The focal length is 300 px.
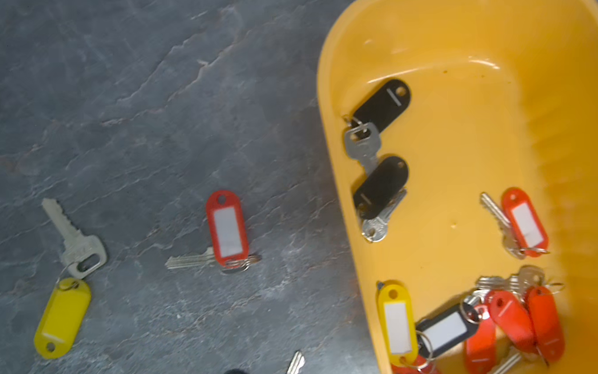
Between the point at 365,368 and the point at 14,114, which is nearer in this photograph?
the point at 365,368

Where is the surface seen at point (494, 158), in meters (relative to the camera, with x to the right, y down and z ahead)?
(0.145, -0.020, 0.204)

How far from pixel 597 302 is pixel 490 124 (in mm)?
137

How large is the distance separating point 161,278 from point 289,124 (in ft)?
0.423

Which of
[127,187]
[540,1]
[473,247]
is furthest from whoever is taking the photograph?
[127,187]

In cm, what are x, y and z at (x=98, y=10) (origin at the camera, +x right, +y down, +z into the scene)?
(-12.9, -10.7, 23.2)

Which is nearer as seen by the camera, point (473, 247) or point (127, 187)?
point (473, 247)

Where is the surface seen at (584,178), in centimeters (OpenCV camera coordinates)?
(18.4, -0.6, 16.8)

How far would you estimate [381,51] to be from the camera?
0.194 m

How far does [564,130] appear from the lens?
17.8cm

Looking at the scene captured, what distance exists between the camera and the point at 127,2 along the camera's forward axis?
23.2 cm

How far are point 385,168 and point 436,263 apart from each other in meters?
0.073

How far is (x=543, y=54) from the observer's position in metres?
0.183

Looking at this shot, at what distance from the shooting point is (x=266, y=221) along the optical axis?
0.687ft

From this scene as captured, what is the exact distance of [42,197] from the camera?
8.64 inches

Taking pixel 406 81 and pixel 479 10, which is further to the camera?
pixel 406 81

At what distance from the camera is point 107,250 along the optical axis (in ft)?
0.699

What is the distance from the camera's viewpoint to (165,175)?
0.217 m

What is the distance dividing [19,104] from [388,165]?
9.52 inches

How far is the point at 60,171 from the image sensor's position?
0.724 ft

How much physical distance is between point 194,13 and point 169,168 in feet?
0.333

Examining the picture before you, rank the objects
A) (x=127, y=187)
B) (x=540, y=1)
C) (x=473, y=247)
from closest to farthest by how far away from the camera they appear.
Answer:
(x=540, y=1) → (x=473, y=247) → (x=127, y=187)

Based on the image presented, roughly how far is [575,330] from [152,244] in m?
0.301
